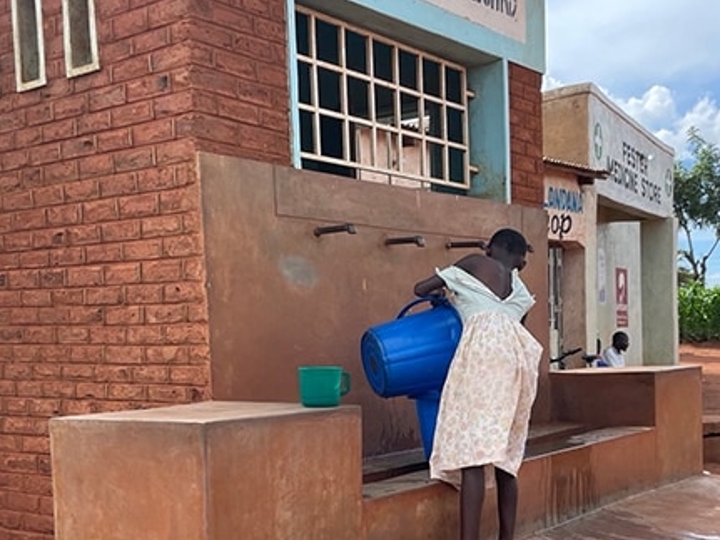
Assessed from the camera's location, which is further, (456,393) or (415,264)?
(415,264)

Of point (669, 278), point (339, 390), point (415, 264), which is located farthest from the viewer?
point (669, 278)

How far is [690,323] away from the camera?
80.2 feet

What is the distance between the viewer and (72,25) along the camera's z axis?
4.16 metres

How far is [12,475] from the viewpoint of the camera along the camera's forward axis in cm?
444

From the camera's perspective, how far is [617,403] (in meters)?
5.58

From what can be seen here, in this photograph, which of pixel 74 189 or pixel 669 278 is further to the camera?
pixel 669 278

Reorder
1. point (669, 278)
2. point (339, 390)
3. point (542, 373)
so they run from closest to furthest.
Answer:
point (339, 390) < point (542, 373) < point (669, 278)

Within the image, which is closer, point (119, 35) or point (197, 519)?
point (197, 519)

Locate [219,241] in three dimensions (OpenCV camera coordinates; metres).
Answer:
(-0.62, -0.12, 3.73)

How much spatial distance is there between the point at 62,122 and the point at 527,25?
129 inches

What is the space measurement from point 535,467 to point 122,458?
220 cm

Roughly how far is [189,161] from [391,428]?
1962 mm

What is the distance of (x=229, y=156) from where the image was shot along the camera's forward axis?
12.6 feet

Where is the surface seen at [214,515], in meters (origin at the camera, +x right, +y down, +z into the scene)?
(-0.47, 0.80, 2.72)

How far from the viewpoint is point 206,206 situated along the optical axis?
3.68 meters

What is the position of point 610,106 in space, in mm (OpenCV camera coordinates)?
(3445, -2247, 11216)

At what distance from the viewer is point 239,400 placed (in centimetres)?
376

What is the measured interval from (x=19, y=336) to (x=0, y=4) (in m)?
1.73

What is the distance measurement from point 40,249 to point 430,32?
8.31 ft

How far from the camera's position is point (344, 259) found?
440 centimetres

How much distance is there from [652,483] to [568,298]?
515cm

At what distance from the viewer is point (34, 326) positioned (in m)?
4.36
